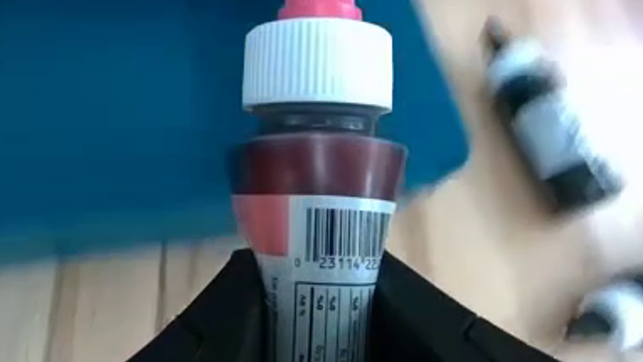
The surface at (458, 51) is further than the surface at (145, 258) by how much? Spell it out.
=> Four inches.
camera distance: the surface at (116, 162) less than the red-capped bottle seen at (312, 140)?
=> Nope.
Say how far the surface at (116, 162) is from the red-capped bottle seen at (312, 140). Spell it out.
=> Seven inches.
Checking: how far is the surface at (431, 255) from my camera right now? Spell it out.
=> Eleven inches.
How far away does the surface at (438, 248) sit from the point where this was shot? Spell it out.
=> Eleven inches.
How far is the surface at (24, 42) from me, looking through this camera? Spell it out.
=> Ten inches.
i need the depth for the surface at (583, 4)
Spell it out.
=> Sixteen inches.
